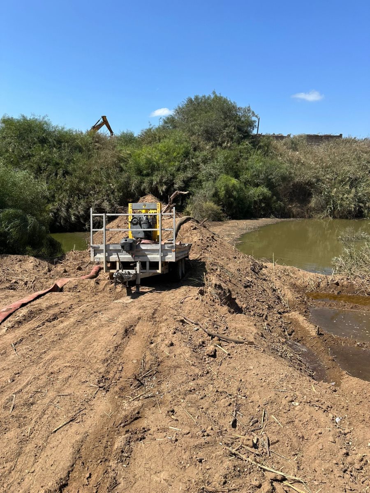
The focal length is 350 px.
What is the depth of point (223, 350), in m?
5.230
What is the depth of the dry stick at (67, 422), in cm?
354.1
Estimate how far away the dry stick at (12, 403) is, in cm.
376.2
